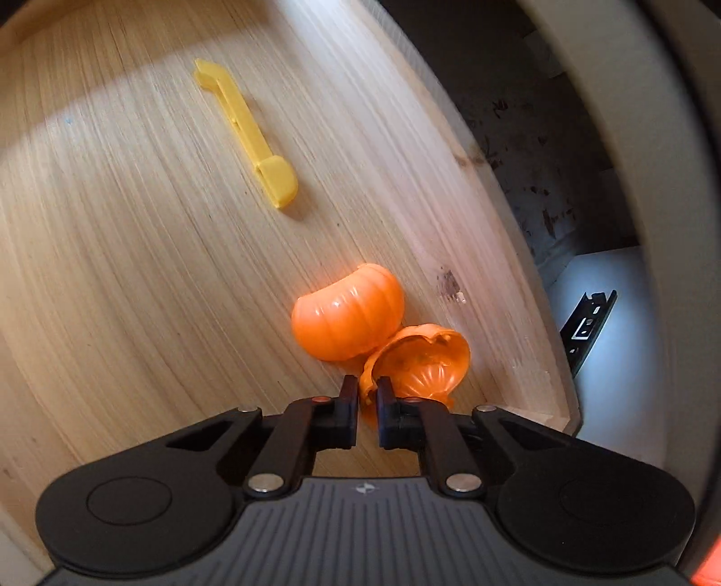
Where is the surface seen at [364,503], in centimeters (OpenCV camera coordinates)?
(0.0, 3.4, 5.1)

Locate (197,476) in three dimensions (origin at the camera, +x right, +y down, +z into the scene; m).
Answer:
(-0.033, 0.034, 0.054)

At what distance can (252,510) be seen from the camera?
4.8 centimetres

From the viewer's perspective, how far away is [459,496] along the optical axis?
0.176ft

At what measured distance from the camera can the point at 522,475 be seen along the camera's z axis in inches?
2.16

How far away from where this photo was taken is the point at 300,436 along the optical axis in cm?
7.4

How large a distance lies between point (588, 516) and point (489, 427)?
3.8 cm

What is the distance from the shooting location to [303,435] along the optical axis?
0.07 metres

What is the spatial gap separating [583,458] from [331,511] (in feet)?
0.18

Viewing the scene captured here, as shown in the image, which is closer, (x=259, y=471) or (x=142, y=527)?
(x=142, y=527)

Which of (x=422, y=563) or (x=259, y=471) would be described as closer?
(x=422, y=563)

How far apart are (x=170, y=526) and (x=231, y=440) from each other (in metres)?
0.03

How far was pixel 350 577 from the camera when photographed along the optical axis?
36 mm

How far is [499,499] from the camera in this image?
0.05 meters

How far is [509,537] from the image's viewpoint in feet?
0.14

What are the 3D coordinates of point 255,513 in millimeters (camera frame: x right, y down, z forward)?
(-19, 35, 47)

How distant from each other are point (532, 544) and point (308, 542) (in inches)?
1.39

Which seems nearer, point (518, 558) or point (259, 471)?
point (518, 558)

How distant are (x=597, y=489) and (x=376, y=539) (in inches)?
1.75

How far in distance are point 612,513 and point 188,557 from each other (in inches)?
2.84

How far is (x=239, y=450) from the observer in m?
0.07
